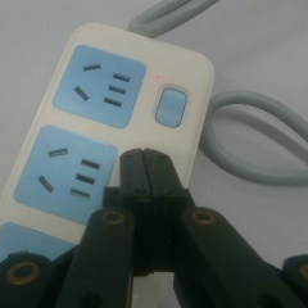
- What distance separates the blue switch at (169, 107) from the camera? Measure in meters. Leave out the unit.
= 0.123
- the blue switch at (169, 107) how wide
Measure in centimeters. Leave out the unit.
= 1.1
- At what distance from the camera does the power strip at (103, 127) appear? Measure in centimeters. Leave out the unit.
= 11.9
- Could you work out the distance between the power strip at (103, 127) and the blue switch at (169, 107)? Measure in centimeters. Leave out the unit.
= 3.1
